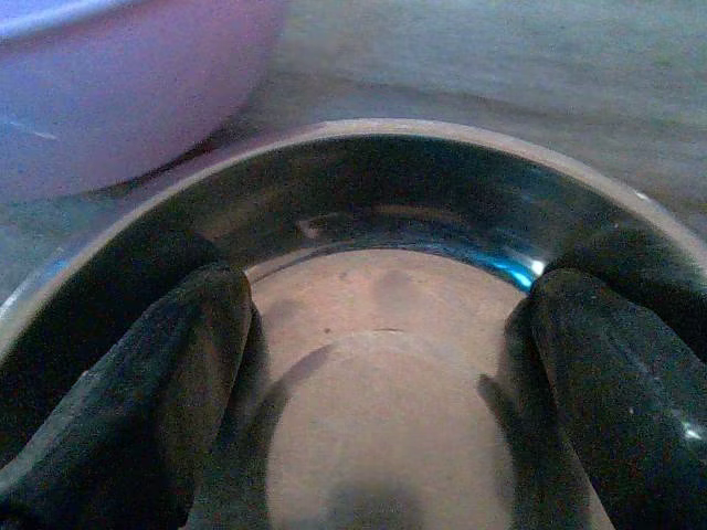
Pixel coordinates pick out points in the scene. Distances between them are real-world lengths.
Q: Distance, pixel (399, 476) to pixel (346, 186)? Tell me briefly.
A: Around 6.3 cm, point to point.
Q: What distance separates pixel (346, 186) from the camera? Tell me briefly.
A: Somewhere near 10.4 cm.
Q: Looking at this photo, what's the depth of pixel (11, 362)? Tell me briefly.
A: 7.6 cm or so.
Q: Range to pixel (399, 476)? Answer in a sentence.
A: It's roughly 9.0 cm from the lens.
Q: depth of pixel (209, 430)
Tell me briefly.
A: 7.5 cm.
Q: Taking pixel (666, 507) as the reference, how far behind it is pixel (336, 267) in depth? Tell me briefly.
A: by 5.6 cm
Q: How much distance separates the camera from pixel (287, 109)? Tell me briefly.
A: Roughly 14.8 cm.
Q: So how far is pixel (287, 109) from pixel (11, 362)? Tell me briefly.
A: approx 10.6 cm
